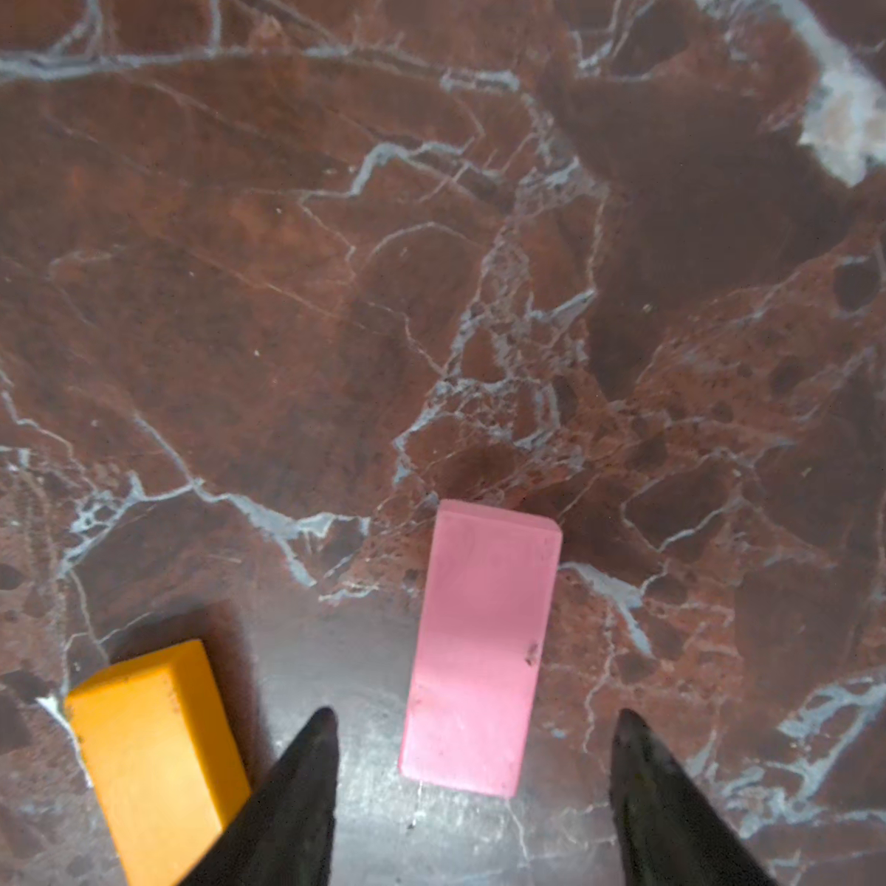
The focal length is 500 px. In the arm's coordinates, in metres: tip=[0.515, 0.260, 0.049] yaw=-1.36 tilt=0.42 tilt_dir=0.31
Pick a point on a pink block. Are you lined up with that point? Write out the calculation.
Pink block: at (495, 555)
Where the gripper would land: (468, 673)
Gap right in the picture ≈ 0.006 m
Gap up in the picture ≈ 0.026 m
Picture right, in the arm's axes = (cos(yaw), sin(yaw)) = (cos(-1.36), sin(-1.36)) = (0.209, -0.978)
Picture up, in the arm's axes = (-sin(yaw), cos(yaw)) = (0.978, 0.209)
Move = gap right * picture right + gap up * picture up = 0.006 * (0.209, -0.978) + 0.026 * (0.978, 0.209) = (0.027, 0.000) m
Target = tip + move = (0.515, 0.260) + (0.027, 0.000) = (0.542, 0.260) m
Length of the move = sqrt(0.027^2 + 0.000^2) = 0.027 m
Lined up (within 0.02 m)? 0.027 >= 0.02, so no
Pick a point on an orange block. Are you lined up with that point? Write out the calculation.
Orange block: at (145, 712)
Where the gripper would land: (468, 673)
Gap right in the picture ≈ -0.078 m
Gap up in the picture ≈ -0.009 m
Picture right, in the arm's axes = (cos(yaw), sin(yaw)) = (cos(-1.36), sin(-1.36)) = (0.209, -0.978)
Picture up, in the arm's axes = (-sin(yaw), cos(yaw)) = (0.978, 0.209)
Move = gap right * picture right + gap up * picture up = -0.078 * (0.209, -0.978) + (-0.009) * (0.978, 0.209) = (-0.025, 0.074) m
Target = tip + move = (0.515, 0.260) + (-0.025, 0.074) = (0.490, 0.334) m
Length of the move = sqrt((-0.025)^2 + 0.074^2) = 0.078 m
Lined up (within 0.02 m)? 0.078 >= 0.02, so no
